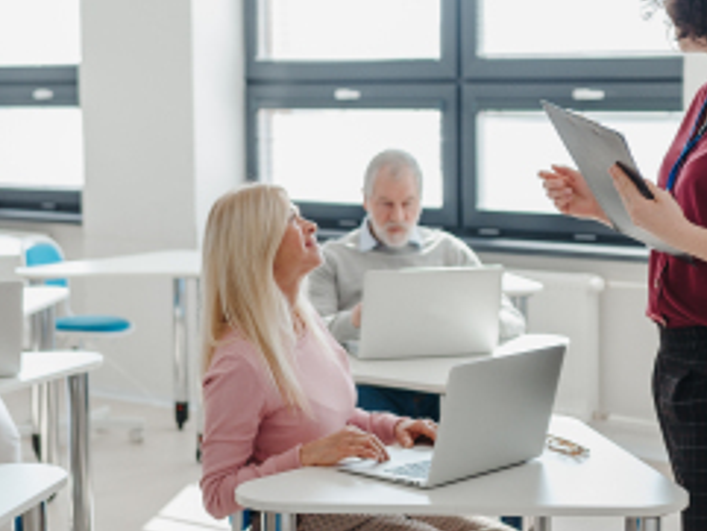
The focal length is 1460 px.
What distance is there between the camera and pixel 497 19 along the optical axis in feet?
18.5

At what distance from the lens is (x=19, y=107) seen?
276 inches

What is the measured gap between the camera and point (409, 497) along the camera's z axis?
7.63 ft

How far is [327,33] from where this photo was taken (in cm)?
611

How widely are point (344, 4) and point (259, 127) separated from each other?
0.68 metres

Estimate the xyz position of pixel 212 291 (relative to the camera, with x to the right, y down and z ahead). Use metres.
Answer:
(-0.26, 0.05, 2.73)

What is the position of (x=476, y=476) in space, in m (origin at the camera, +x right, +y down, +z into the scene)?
(0.20, 0.35, 2.44)

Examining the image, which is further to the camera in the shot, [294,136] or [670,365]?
[294,136]

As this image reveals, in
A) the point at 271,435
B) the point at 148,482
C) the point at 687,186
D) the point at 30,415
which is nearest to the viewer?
the point at 687,186

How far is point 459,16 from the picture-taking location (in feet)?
18.7

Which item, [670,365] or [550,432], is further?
[550,432]

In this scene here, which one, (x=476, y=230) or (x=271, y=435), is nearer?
(x=271, y=435)

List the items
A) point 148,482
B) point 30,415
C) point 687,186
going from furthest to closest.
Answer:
point 30,415
point 148,482
point 687,186

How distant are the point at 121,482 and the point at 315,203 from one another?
1.70 meters

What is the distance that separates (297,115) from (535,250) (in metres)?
1.37

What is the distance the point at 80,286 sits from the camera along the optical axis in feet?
21.3

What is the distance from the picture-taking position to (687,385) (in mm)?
2255

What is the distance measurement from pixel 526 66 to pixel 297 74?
1.09 m

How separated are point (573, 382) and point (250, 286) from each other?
2745mm

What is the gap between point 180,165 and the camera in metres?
6.11

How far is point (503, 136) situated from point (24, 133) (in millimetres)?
2566

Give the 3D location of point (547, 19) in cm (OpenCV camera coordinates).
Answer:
(74, -94, 551)

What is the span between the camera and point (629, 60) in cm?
531
